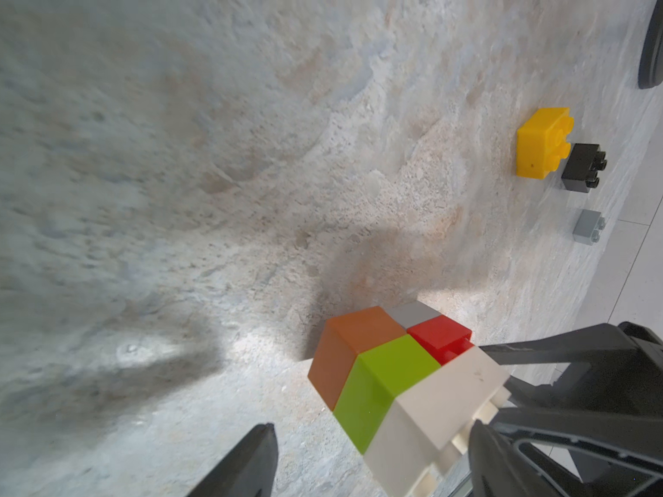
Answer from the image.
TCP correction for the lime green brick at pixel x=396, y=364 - 0.8 cm to the right / 1.0 cm up
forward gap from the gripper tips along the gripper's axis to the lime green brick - 1.9 cm
